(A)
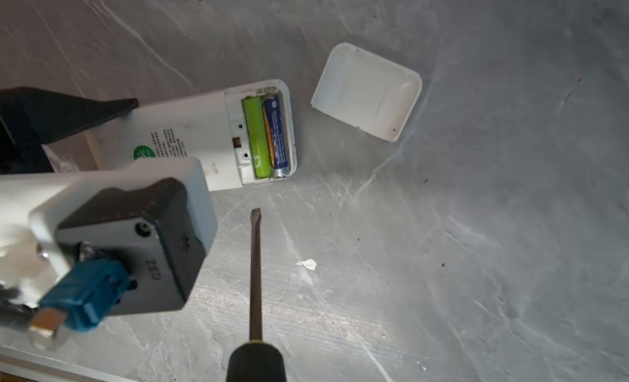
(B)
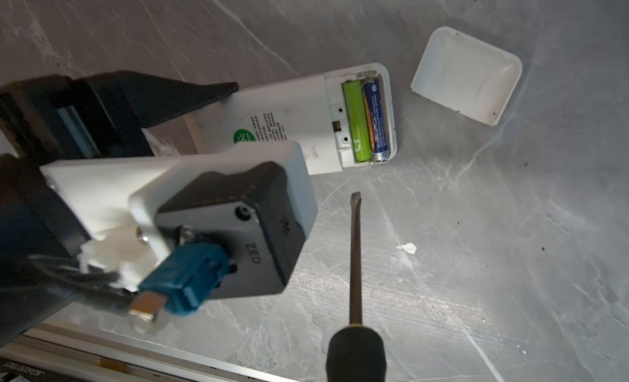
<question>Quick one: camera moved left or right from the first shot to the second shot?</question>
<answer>left</answer>
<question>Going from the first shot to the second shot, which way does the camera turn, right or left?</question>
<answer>left</answer>
